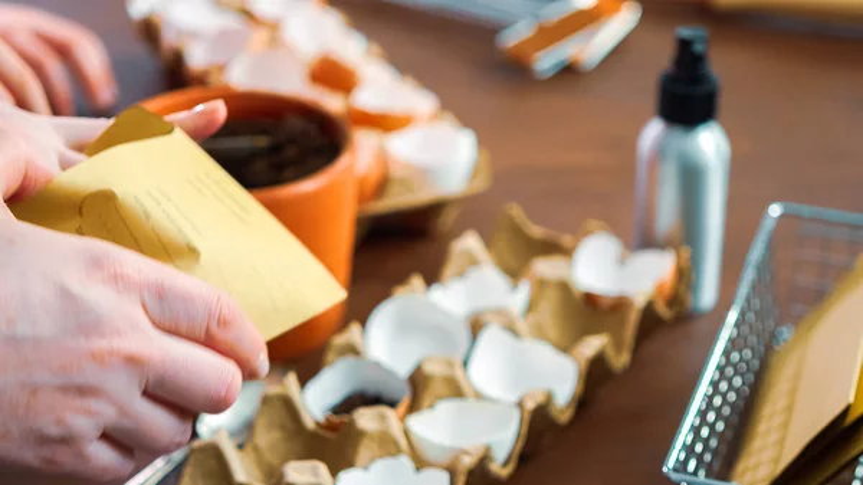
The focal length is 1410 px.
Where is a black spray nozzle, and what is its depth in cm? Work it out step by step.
Location: (689, 81)
Endpoints: (685, 124), (693, 28)
Size in pixels = sqrt((693 - 685)^2 + (124 - 28)^2) = 96 px
Physical size: about 4.2 cm
Depth = focal length * physical size / size in pixels = 1410 * 4.2 / 96 = 61.7 cm
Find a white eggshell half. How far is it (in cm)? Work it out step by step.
Location: (519, 367)
Endpoints: (471, 356), (577, 380)
Size in pixels = sqrt((577 - 471)^2 + (380 - 356)^2) = 109 px
Physical size: about 4.6 cm
Depth = focal length * physical size / size in pixels = 1410 * 4.6 / 109 = 59.5 cm
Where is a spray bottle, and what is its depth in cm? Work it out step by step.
Location: (685, 169)
Endpoints: (682, 28), (696, 313)
Size in pixels = sqrt((696 - 682)^2 + (313 - 28)^2) = 285 px
Physical size: about 12.8 cm
Depth = focal length * physical size / size in pixels = 1410 * 12.8 / 285 = 63.3 cm
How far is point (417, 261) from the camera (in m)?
0.697
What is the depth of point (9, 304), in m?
0.451
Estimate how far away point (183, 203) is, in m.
0.502
